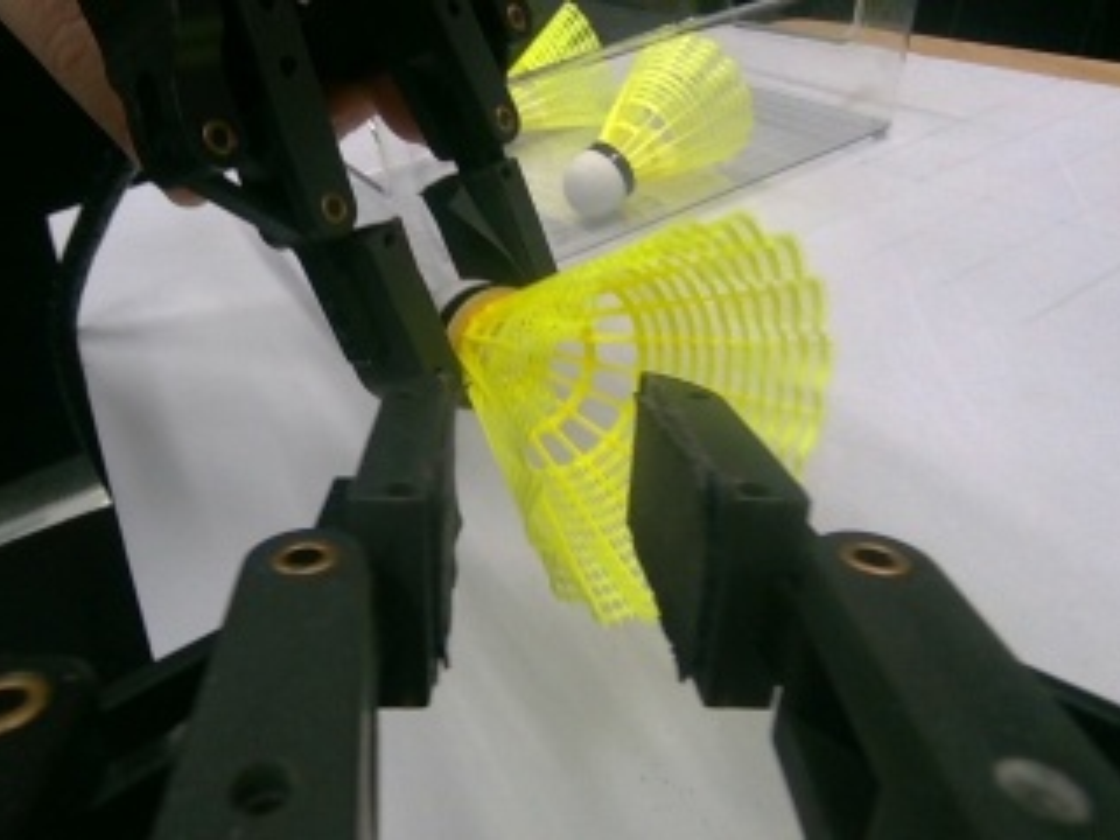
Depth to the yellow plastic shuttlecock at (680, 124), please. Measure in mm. About 300 mm.
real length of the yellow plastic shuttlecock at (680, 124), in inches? It comes to about 2.7 in.
